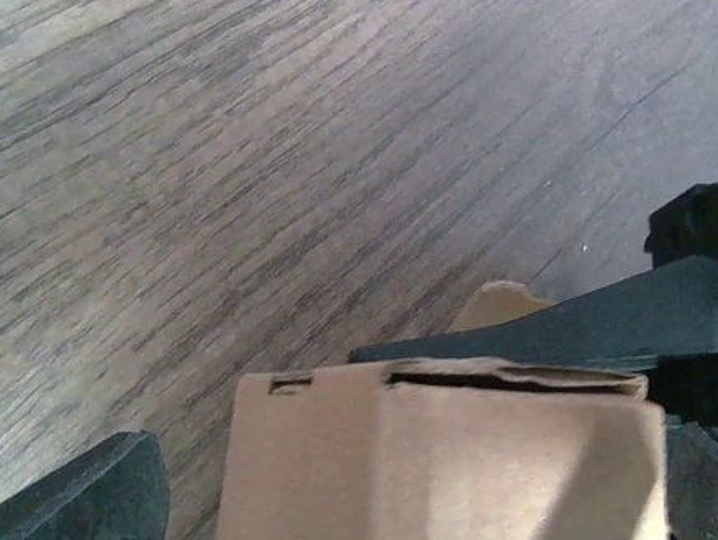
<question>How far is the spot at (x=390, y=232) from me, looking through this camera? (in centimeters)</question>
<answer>20.1 cm</answer>
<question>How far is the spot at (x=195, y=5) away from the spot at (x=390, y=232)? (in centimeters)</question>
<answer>8.6 cm</answer>
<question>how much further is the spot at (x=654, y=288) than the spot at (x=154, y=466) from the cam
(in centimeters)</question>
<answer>2.7 cm</answer>
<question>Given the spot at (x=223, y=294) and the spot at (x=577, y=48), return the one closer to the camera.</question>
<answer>The spot at (x=223, y=294)</answer>
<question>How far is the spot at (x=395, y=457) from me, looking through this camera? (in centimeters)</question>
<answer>9.1 cm</answer>
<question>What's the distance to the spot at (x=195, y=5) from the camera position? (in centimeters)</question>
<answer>18.0 cm</answer>
